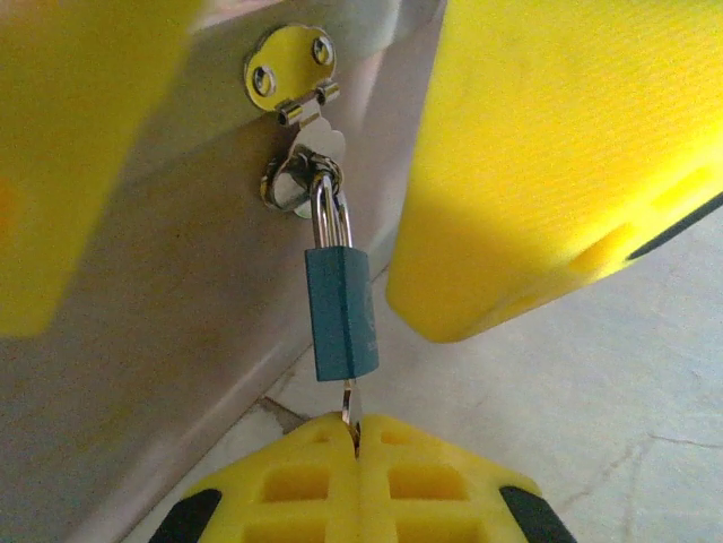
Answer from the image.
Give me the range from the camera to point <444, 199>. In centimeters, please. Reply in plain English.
The camera is separated from point <444, 199> by 6.6 centimeters.
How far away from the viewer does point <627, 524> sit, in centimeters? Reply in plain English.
Along the camera's viewing axis, point <627, 524> is 8.8 centimeters out.
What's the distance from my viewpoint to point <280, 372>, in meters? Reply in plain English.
Measured from the camera, point <280, 372> is 0.120 meters away.
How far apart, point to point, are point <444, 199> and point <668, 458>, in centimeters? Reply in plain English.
The straight-line distance between point <444, 199> and point <668, 458> is 8.2 centimeters.
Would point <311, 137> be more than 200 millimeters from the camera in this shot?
Nope.
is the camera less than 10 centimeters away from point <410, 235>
Yep.
